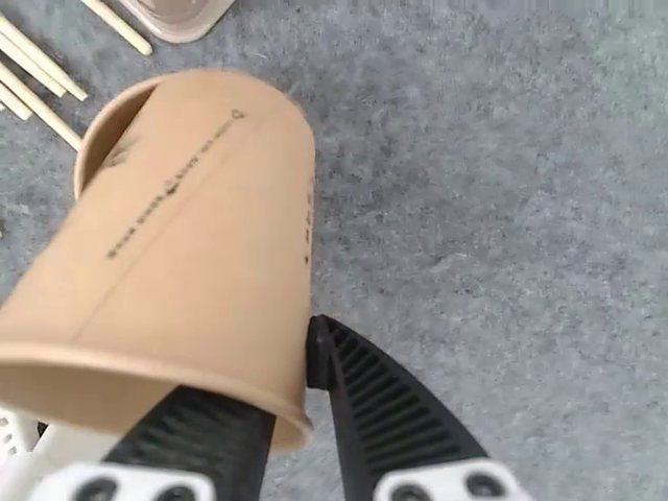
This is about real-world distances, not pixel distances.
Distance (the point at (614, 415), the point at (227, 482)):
34.6cm
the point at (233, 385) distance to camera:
9.1cm
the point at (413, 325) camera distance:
28.8cm
